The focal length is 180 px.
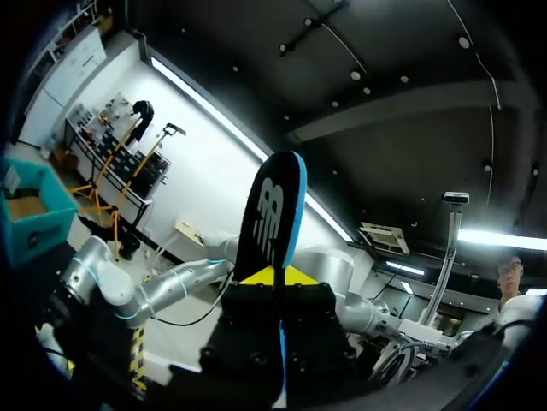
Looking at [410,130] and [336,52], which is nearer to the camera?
[336,52]

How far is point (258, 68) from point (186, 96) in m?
1.41

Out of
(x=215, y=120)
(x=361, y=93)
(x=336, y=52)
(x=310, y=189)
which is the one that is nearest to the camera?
(x=336, y=52)

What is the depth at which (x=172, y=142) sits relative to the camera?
8.394ft

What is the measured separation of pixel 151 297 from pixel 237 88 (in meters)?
3.24

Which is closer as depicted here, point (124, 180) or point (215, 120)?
point (124, 180)

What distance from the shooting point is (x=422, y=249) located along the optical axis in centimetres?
330.9

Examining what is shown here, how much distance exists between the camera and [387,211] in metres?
3.50

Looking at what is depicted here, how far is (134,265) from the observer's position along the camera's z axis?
5.678ft

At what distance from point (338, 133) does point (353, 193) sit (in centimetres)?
167.2

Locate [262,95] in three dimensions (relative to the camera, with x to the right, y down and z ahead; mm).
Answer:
(-254, -1893, 2805)

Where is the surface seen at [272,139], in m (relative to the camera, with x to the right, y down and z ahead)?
(-0.086, -1.108, 3.050)

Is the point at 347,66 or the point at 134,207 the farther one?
the point at 134,207

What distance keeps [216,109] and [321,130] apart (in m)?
1.71

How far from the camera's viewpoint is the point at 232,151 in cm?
307.8

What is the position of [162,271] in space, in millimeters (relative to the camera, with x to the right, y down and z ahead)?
(-1752, 1055, 2211)

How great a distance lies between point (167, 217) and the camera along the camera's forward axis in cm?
263.5

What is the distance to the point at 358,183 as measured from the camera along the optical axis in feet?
11.28

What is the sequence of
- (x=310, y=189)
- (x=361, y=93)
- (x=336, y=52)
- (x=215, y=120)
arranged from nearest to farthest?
(x=336, y=52) < (x=361, y=93) < (x=215, y=120) < (x=310, y=189)

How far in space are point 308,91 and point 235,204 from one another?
2244 mm

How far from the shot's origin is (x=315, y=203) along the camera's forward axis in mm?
3496

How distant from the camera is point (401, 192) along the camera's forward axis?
2.78m

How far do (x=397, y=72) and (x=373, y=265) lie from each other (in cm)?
599.1
